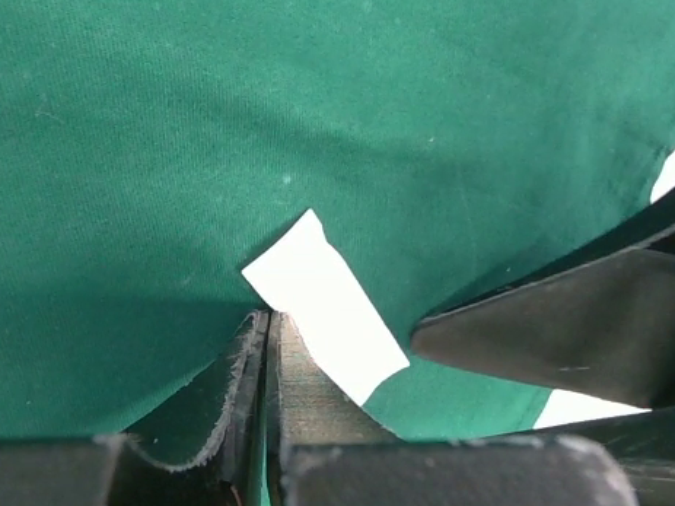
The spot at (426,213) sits 16.6 centimeters from the camera.
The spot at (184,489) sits 4.3 centimeters from the camera.
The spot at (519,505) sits 3.3 centimeters from the camera.
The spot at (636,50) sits 18.8 centimeters from the camera.
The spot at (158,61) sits 10.7 centimeters from the camera.
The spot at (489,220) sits 18.3 centimeters from the camera.
